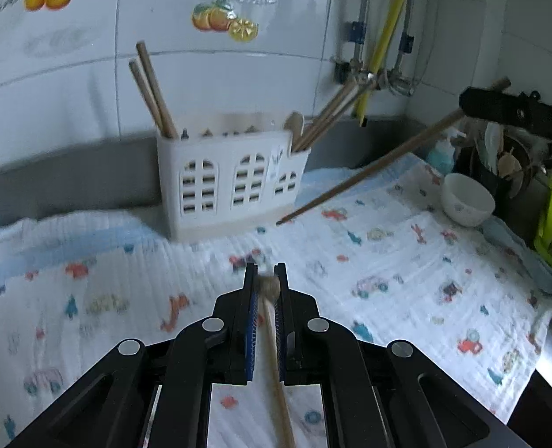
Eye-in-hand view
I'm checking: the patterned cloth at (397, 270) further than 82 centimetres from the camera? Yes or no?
No.
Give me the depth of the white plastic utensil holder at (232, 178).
30.2 centimetres.
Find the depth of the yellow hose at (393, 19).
36.2 centimetres.
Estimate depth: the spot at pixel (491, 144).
45.6 centimetres.
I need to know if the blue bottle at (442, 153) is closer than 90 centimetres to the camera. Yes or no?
Yes.
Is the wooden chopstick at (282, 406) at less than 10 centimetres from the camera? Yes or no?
No.
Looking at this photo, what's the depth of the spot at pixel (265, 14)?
30.6 centimetres.
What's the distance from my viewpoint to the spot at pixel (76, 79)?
22.8 centimetres.
